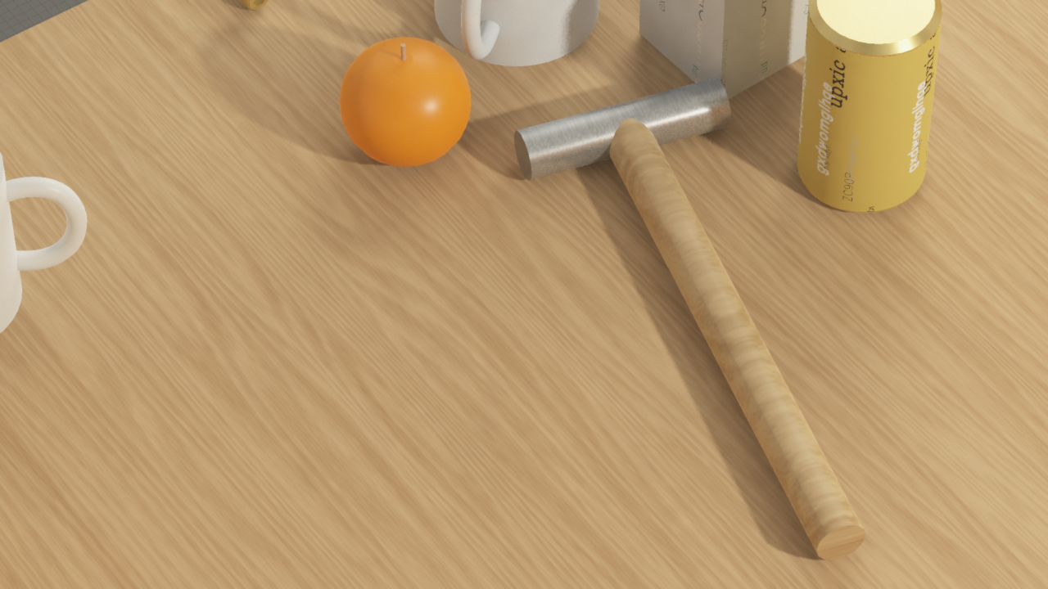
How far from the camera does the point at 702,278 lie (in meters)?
1.95

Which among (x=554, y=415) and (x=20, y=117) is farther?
(x=20, y=117)

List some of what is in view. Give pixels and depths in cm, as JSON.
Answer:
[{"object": "can", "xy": [867, 101], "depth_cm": 194.4}]

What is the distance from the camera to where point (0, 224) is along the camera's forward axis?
1.92 m

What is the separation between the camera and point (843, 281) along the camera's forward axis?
1980 mm

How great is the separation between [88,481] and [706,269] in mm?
323

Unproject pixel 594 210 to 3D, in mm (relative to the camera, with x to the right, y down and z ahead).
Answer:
(36, -43, 2012)

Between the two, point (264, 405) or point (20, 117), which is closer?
point (264, 405)

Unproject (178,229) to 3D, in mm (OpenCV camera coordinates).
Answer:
(-176, -33, 2005)

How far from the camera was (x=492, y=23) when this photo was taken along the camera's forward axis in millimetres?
2058

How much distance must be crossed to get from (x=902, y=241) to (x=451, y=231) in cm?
22.9

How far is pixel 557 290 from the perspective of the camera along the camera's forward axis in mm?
1976

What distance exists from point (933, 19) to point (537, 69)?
24.4cm

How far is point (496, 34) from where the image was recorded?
2.06 meters

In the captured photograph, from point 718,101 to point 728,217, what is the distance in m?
0.06

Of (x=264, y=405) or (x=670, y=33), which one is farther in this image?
(x=670, y=33)

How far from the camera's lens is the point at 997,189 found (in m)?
2.02

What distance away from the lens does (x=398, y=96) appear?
1.99m
